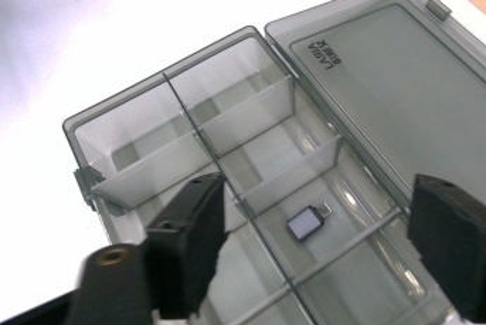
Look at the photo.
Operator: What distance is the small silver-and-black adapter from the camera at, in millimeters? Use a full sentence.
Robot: The depth of the small silver-and-black adapter is 182 millimetres.
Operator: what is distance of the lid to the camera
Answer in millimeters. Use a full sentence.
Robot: The distance between the lens and the lid is 207 millimetres.
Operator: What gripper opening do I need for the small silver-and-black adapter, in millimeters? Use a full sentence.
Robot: The small silver-and-black adapter measures 13 millimetres across.
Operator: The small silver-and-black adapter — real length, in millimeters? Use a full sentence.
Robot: The span of the small silver-and-black adapter along its longest direction is 27 millimetres.
